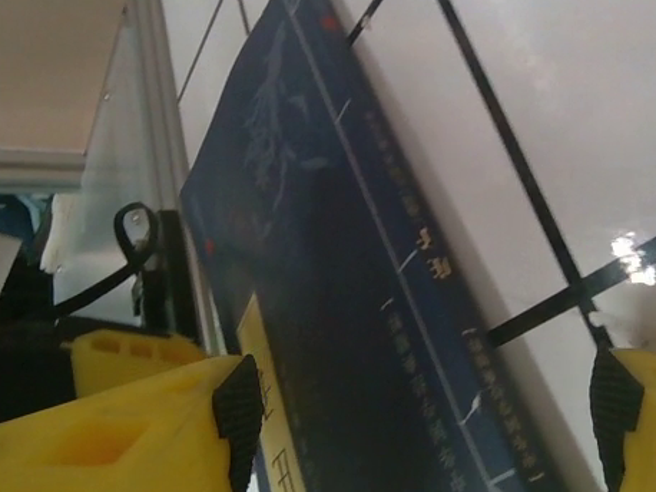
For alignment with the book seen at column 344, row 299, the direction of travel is left.
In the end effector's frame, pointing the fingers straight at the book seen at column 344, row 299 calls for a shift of 0.02 meters left and 0.03 meters down.
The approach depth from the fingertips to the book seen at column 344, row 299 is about 0.06 meters.
